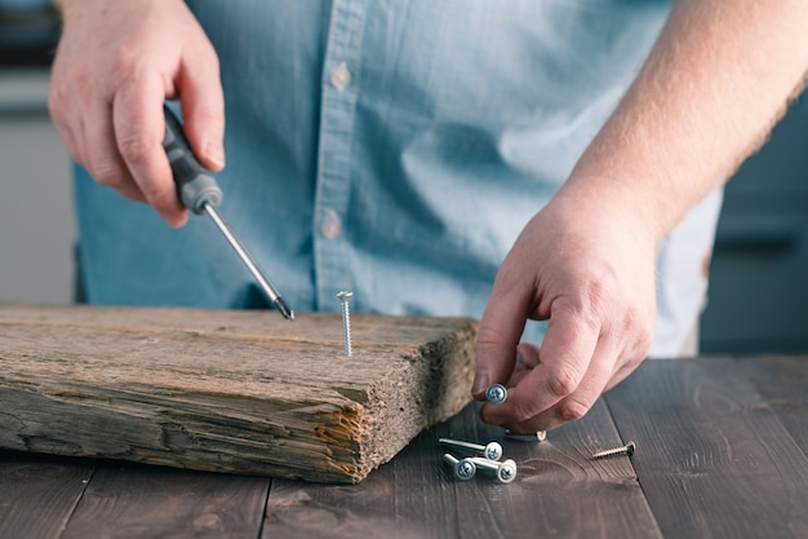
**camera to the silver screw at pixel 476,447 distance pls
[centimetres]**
84.8 cm

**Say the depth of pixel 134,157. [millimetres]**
941 mm

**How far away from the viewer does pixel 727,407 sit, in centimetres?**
91.1 cm

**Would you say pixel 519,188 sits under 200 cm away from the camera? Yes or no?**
Yes

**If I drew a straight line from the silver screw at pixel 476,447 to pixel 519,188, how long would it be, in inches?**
11.6 in

